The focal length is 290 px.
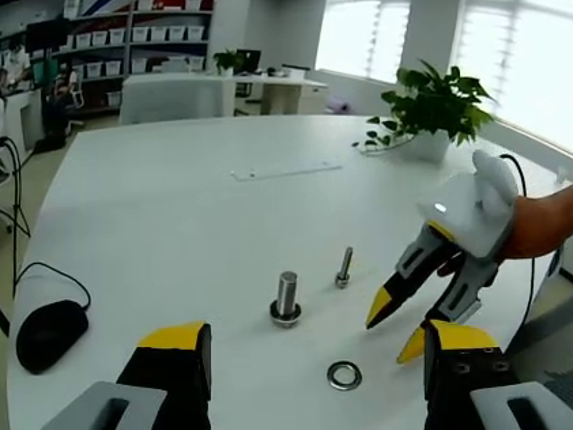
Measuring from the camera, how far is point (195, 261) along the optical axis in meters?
0.391

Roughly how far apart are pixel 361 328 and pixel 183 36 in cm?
519.6

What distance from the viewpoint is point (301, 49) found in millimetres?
4463

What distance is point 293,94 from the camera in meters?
3.280

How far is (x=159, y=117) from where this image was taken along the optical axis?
1.030 meters

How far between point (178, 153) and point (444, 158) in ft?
3.213

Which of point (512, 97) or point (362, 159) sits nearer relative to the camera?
point (362, 159)

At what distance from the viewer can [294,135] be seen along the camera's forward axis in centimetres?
100.3

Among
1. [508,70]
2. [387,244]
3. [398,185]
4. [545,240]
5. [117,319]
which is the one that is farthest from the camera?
[508,70]

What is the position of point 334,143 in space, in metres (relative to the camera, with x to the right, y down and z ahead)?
(0.165, -0.249, 0.969)

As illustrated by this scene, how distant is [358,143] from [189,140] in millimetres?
589

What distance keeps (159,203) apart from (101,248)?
0.520 feet

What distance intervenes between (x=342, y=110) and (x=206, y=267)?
381.6cm

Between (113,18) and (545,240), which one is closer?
(545,240)

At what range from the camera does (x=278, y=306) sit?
30.9 cm

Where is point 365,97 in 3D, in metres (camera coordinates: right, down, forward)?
(1.012, -1.530, 3.415)

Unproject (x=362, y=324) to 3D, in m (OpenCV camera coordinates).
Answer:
(0.090, 0.134, 0.323)

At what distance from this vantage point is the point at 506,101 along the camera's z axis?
6.282ft

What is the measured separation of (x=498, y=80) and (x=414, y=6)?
53.98 inches

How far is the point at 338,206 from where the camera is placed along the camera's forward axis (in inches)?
22.67

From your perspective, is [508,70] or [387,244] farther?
[508,70]

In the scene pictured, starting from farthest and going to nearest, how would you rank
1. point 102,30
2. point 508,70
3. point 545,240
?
1. point 102,30
2. point 508,70
3. point 545,240

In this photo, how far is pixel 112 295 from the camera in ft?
1.017
